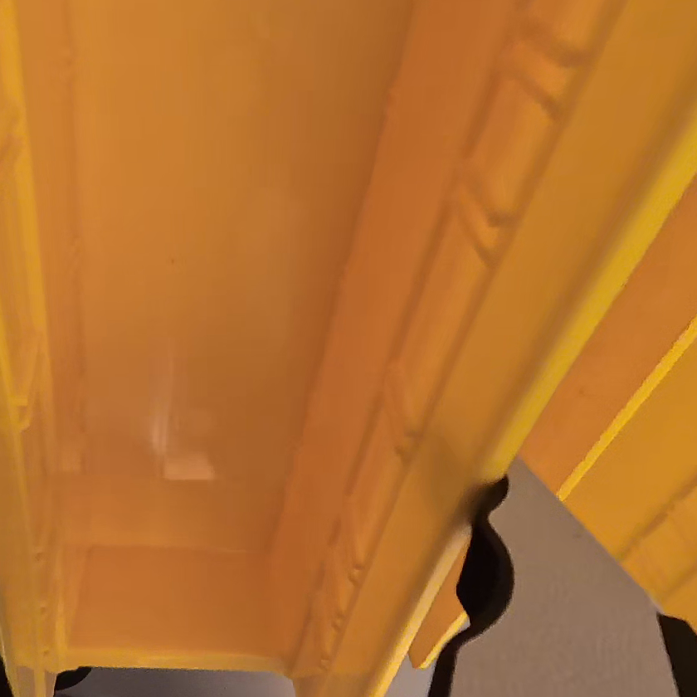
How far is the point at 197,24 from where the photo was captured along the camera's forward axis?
175 millimetres

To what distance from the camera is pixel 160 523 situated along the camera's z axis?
241mm

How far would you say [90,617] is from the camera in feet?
0.705

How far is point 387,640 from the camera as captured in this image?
6.04 inches

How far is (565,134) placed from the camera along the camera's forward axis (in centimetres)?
11.5

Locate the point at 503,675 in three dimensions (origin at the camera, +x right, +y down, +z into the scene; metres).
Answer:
(0.017, 0.038, 0.075)

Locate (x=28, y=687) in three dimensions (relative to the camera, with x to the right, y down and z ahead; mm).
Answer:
(-89, 94, 159)

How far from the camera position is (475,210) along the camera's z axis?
0.448 ft

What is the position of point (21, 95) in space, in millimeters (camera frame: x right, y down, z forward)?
(-60, -44, 124)

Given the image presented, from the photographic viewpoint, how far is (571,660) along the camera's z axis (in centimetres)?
7.9

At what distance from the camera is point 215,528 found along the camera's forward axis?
0.250 metres

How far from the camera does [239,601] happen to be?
0.243m
